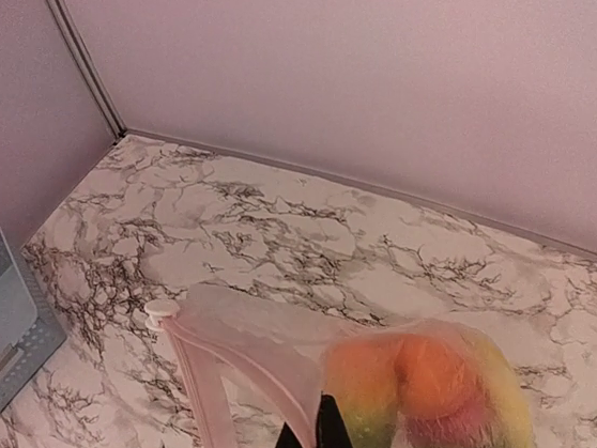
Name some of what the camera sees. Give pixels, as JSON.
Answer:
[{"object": "bag", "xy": [251, 333]}]

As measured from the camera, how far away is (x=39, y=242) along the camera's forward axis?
617 millimetres

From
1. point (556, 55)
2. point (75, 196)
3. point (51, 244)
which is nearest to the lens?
point (556, 55)

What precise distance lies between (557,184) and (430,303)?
0.764ft

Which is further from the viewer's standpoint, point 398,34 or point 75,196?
point 75,196

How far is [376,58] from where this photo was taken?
0.415 metres

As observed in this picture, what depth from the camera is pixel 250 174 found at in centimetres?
62.5

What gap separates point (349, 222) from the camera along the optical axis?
1.730 ft

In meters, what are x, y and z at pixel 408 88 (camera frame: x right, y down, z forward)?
(0.136, -0.169, 0.425)

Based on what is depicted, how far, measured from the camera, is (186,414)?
0.385m

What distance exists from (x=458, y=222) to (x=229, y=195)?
1.188ft

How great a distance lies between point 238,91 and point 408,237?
35.2cm

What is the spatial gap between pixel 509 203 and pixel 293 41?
0.374 meters

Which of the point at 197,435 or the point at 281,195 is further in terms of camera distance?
the point at 281,195

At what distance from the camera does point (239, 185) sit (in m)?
0.613

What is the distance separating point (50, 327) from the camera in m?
0.433

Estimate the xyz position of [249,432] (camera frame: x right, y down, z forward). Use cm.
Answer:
(-5.4, 22.7, 35.7)

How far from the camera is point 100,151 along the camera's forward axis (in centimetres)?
82.5
